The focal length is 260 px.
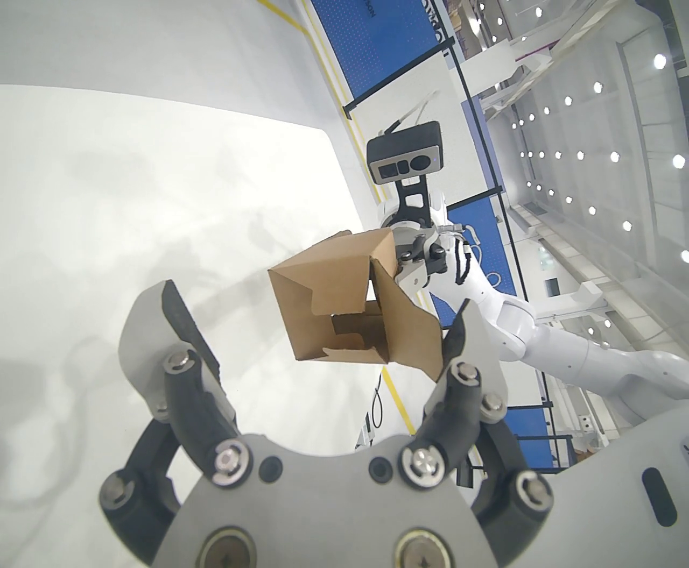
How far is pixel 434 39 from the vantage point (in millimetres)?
2120

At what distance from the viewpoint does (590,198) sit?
183.27 inches

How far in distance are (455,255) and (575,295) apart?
20.593 ft

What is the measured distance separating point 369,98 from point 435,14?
2.799 ft

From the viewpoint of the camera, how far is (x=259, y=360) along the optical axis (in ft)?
1.060

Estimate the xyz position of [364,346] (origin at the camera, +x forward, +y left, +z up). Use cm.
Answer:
(19.3, -2.6, -4.3)

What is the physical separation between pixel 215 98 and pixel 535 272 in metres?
6.407

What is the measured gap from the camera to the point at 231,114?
0.375m

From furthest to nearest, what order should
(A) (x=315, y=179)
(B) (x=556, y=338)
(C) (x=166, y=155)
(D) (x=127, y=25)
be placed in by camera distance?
(D) (x=127, y=25) → (A) (x=315, y=179) → (B) (x=556, y=338) → (C) (x=166, y=155)

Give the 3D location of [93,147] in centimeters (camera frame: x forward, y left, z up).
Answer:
(21.3, 21.0, 12.6)

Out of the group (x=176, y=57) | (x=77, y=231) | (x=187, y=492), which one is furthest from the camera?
(x=176, y=57)

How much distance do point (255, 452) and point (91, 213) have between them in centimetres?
25.2

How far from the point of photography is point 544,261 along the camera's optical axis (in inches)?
203.11

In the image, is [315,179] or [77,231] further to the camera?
[315,179]

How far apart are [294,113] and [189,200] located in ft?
6.257

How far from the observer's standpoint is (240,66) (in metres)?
1.416

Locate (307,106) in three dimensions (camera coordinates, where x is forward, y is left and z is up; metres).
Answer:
(2.004, 0.175, 1.454)

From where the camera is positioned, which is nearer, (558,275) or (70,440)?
(70,440)

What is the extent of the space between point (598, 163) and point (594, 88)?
49.23 inches

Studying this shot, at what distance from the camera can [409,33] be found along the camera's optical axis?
217.9 cm

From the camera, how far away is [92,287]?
0.639 feet

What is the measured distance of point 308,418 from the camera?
0.374 metres

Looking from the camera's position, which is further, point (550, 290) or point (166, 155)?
point (550, 290)
